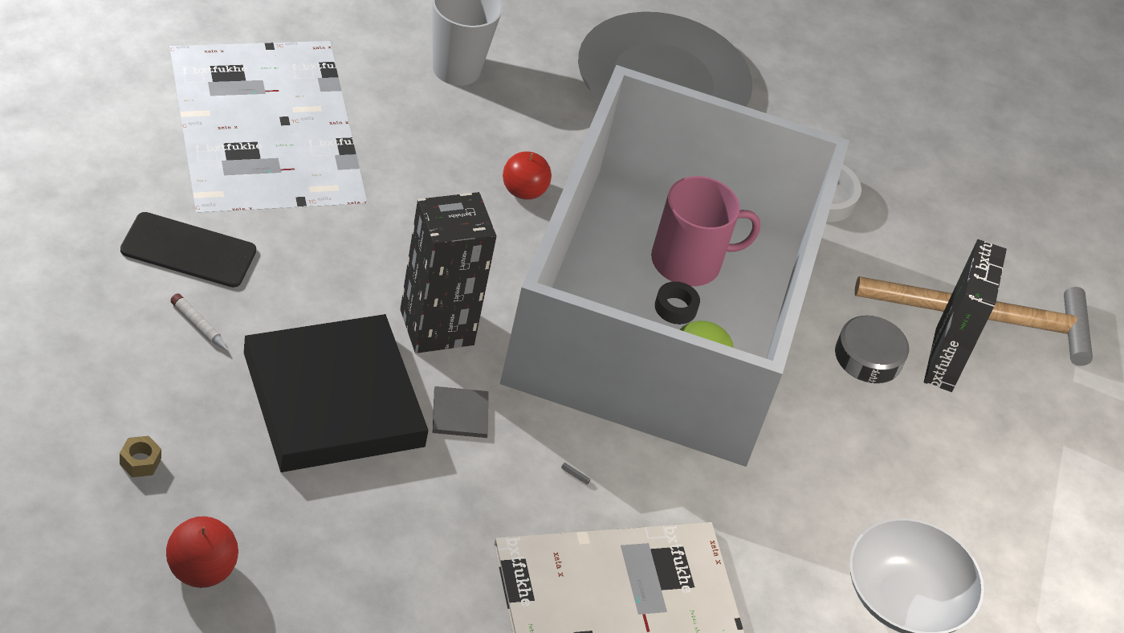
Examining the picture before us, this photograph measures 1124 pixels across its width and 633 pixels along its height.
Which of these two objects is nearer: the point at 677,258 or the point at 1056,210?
the point at 677,258

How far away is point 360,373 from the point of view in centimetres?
227.5

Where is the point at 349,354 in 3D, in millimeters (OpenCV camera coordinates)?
(-241, 43, 2291)

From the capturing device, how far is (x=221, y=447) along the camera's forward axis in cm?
221.8

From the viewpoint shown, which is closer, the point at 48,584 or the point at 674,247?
the point at 48,584

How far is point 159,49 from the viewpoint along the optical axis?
2613mm

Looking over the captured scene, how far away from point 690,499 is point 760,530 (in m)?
0.086

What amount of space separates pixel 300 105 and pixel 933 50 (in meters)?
0.915

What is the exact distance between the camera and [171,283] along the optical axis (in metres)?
2.359

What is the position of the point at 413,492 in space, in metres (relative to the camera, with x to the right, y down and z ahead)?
(-0.164, 0.193, 2.221)

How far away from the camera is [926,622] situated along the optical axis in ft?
7.264

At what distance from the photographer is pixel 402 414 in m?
2.247

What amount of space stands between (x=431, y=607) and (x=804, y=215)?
750 millimetres

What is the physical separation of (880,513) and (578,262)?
484mm

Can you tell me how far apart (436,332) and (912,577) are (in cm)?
60.6

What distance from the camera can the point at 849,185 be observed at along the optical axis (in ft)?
8.669

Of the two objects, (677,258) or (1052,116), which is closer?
(677,258)

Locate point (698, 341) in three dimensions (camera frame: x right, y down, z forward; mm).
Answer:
(150, 27, 2207)

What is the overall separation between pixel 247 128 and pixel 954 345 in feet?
3.006

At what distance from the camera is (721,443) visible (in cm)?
230.4

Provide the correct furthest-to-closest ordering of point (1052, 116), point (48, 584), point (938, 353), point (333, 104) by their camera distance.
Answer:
point (1052, 116) → point (333, 104) → point (938, 353) → point (48, 584)

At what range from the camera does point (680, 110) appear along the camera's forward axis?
2486 millimetres

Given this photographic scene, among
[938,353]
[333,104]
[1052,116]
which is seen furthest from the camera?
[1052,116]
